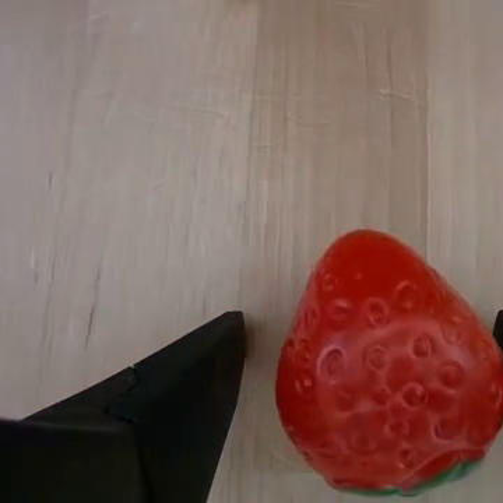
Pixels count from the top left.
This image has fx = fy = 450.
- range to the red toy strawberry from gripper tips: 4.0 cm
